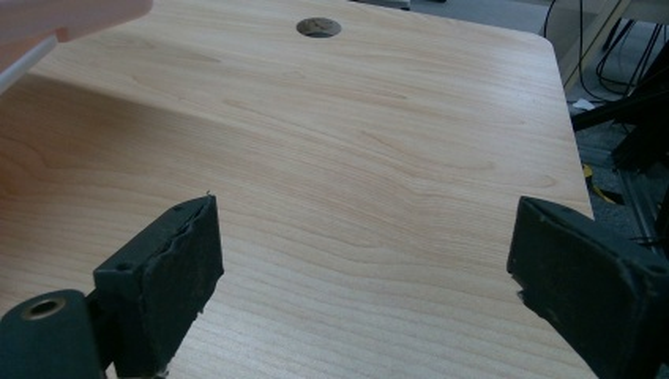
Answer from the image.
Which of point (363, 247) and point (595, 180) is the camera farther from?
Point (595, 180).
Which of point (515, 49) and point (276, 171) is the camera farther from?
Point (515, 49).
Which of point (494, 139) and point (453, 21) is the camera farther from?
Point (453, 21).
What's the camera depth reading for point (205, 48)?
32.9 cm.
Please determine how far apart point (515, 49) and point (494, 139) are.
15.6 cm.
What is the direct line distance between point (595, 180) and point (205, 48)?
113.7 cm.
